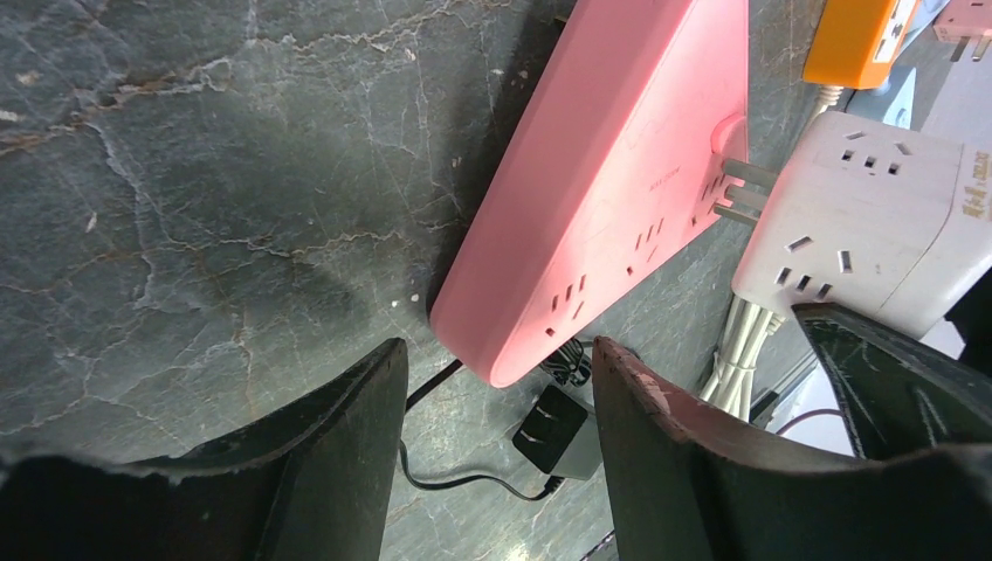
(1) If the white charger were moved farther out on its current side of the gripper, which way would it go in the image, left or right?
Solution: right
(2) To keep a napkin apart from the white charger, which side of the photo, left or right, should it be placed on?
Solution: left
